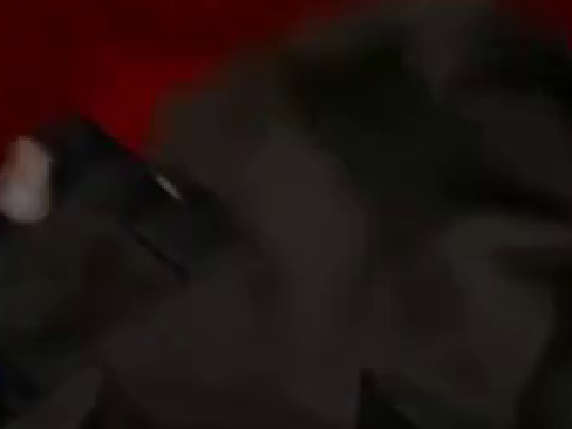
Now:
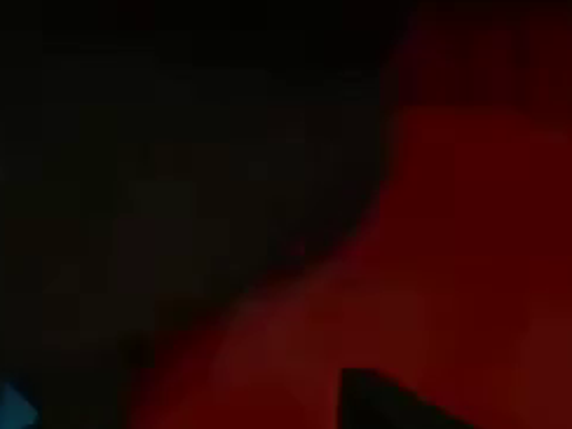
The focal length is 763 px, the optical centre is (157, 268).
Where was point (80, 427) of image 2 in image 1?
on the gripper
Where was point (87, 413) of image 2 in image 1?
on the gripper
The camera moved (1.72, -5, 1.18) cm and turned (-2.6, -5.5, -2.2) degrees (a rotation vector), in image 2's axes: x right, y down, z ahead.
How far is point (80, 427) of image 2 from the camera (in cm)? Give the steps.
In image 1: it moves with the camera, so can't triangulate
Estimated depth ≈ 8.5 cm
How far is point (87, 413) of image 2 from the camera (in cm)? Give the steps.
In image 1: it moves with the camera, so can't triangulate
Estimated depth ≈ 9.0 cm
